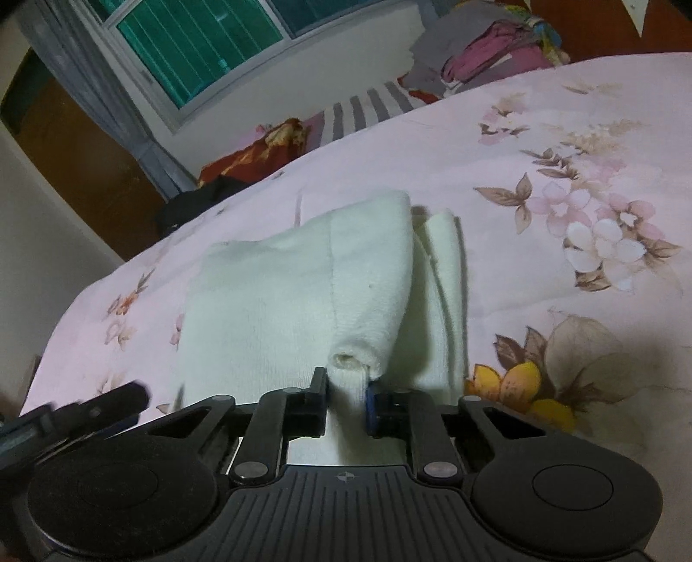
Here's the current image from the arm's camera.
Seen from the camera, the pink floral bedspread at (562, 143) lies at a depth of 22 cm.
The distance from the camera to point (87, 249) minus the distance to point (226, 229) comes out to 165 cm.
The distance from the camera to point (504, 205) comes out to 21 cm.
Between point (233, 122) and point (108, 374), the one closer to the camera is point (108, 374).
From the lens, point (318, 36) is about 129 cm away.
Point (129, 326) is at a depth of 38 cm.
